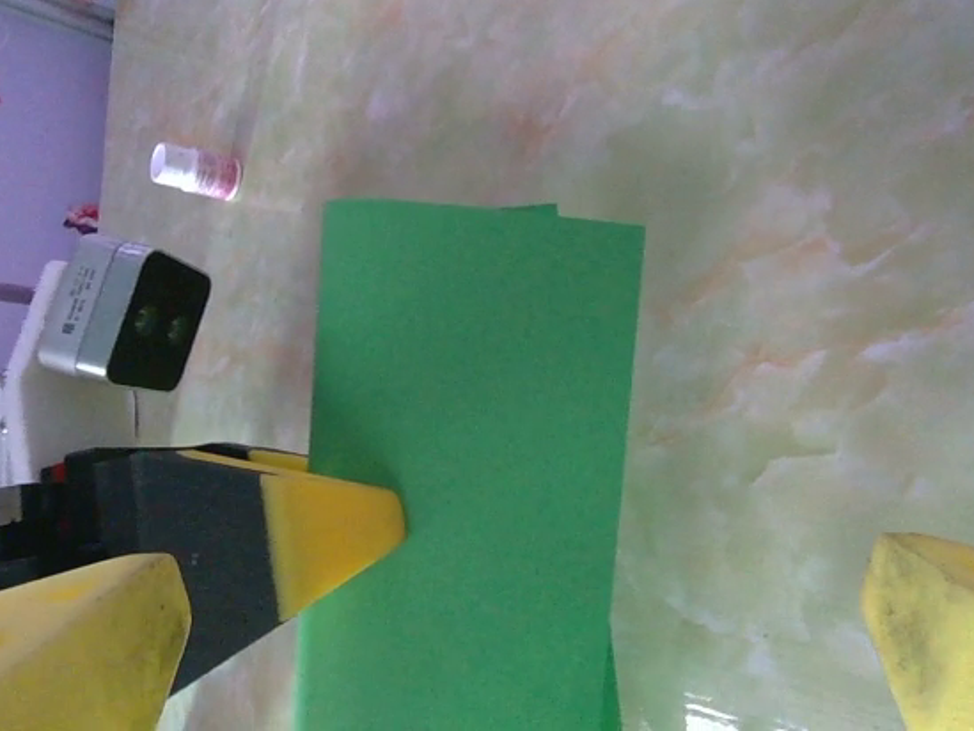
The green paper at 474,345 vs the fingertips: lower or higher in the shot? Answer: In the shot, the green paper at 474,345 appears higher than the fingertips.
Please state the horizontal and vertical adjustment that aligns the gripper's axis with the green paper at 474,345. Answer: Go 12 mm to the left and 21 mm down.
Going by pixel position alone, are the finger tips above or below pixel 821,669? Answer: In the image, the finger tips are above pixel 821,669.
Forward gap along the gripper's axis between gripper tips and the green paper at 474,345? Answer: Something like 106 mm.
